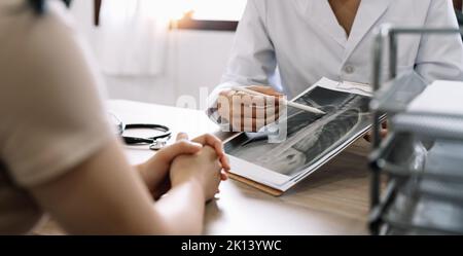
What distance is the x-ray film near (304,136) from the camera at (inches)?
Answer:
Somewhere near 49.0 in.
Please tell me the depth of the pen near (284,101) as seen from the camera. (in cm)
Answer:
132.9 cm, roughly.
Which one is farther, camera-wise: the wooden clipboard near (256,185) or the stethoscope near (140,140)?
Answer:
It would be the stethoscope.
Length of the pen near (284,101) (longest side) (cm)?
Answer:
It's 15.8 cm long.
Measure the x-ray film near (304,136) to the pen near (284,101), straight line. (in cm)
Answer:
Somewhere around 10.5 cm.
